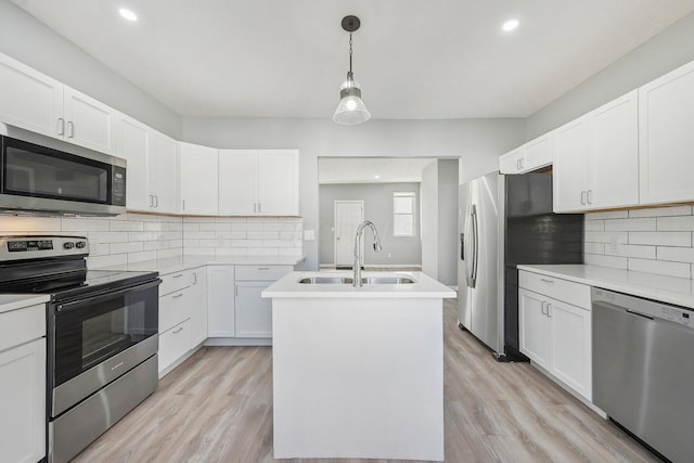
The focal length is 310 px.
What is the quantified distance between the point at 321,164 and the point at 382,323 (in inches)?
216

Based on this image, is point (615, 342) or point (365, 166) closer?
point (615, 342)

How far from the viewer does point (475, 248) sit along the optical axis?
10.7 ft

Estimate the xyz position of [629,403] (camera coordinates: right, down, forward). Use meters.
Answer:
(1.55, 0.95, 1.73)

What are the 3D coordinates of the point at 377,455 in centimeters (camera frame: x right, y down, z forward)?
(16, 115, 162)

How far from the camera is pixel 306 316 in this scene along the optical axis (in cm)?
164

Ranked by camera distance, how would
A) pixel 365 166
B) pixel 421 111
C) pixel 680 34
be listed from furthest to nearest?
pixel 365 166
pixel 421 111
pixel 680 34

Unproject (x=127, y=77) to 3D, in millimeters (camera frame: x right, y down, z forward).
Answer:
(-1980, -1388, 2838)

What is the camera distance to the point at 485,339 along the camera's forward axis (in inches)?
121

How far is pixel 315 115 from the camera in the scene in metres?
3.73

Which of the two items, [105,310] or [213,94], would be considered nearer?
[105,310]

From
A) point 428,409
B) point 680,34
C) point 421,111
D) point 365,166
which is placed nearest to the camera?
point 428,409

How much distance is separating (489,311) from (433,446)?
67.2 inches

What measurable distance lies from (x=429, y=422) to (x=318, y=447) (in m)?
0.59

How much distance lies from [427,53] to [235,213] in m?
2.44

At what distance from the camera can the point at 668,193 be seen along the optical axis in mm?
1816

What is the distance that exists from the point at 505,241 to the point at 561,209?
50 cm

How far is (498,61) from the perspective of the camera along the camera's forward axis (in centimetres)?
254

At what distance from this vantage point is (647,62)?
232cm

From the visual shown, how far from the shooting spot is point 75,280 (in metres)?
1.85

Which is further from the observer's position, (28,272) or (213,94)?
(213,94)

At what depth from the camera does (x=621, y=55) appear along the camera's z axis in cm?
250

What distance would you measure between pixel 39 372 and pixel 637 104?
142 inches
